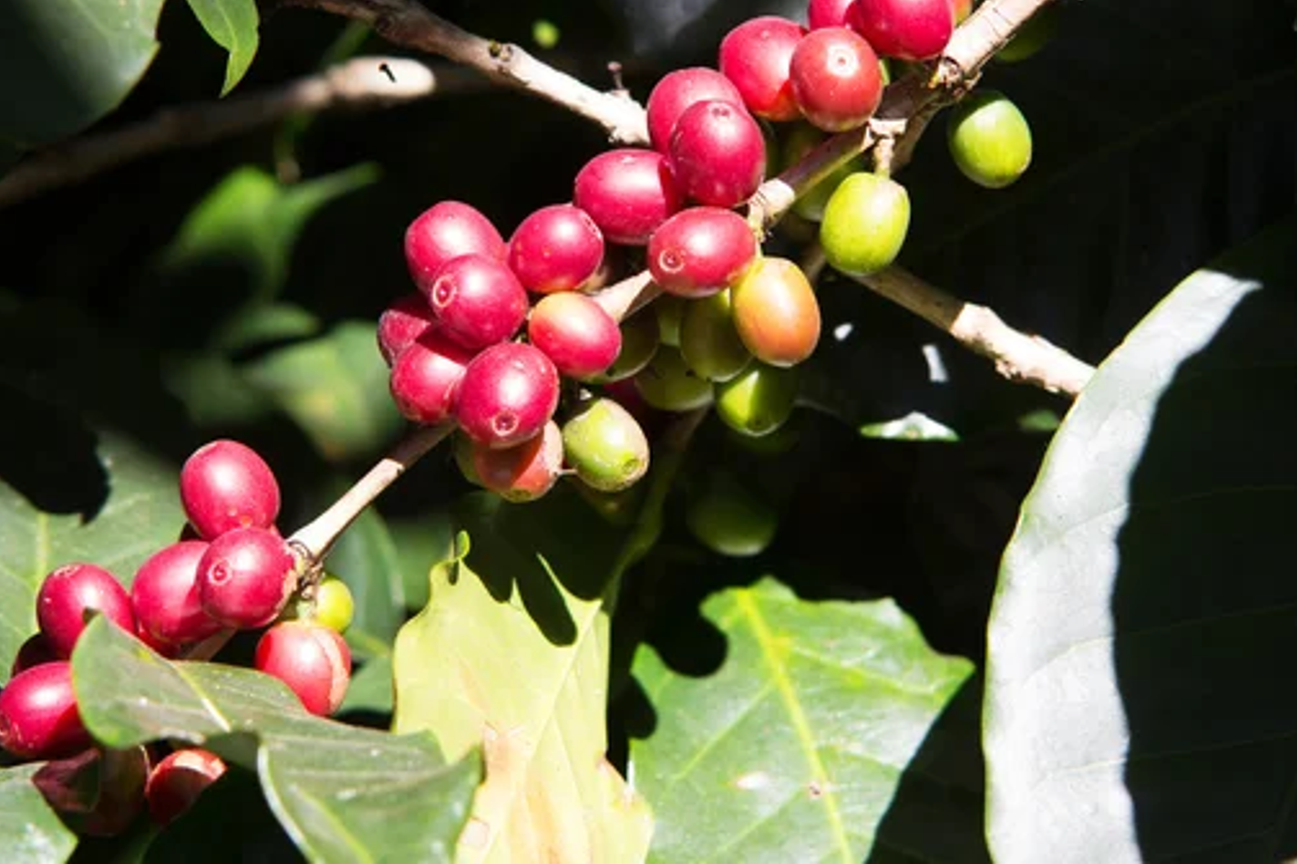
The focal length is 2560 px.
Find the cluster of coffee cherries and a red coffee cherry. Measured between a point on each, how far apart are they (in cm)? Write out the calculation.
Cluster of coffee cherries: pixel (174, 628), depth ≈ 35.4 cm
Red coffee cherry: pixel (171, 597), depth ≈ 35.4 cm
Gap across the image ≈ 0.4 cm
Depth gap = 35.4 - 35.4 = 0.0 cm
Straight-line distance = √(gap across the image² + depth gap²) = √(0.4² + 0.0²) = 0.4 cm
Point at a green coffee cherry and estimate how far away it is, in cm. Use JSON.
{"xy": [865, 223], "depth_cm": 35.9}
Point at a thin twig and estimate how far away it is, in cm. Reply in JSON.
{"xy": [437, 37], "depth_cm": 38.2}
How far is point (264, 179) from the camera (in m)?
0.49
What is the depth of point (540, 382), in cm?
34.0
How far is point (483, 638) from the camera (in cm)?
37.8
